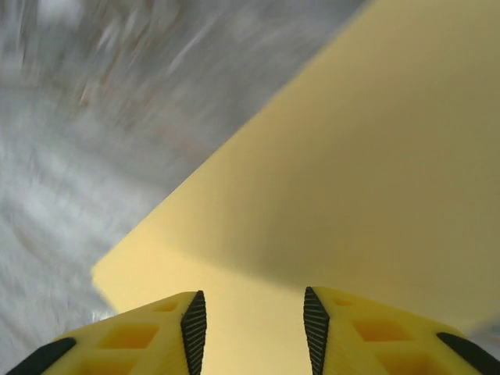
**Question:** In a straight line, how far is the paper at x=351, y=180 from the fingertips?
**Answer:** 49 millimeters

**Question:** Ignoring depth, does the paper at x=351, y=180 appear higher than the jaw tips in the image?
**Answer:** yes

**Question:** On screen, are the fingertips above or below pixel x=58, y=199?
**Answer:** below

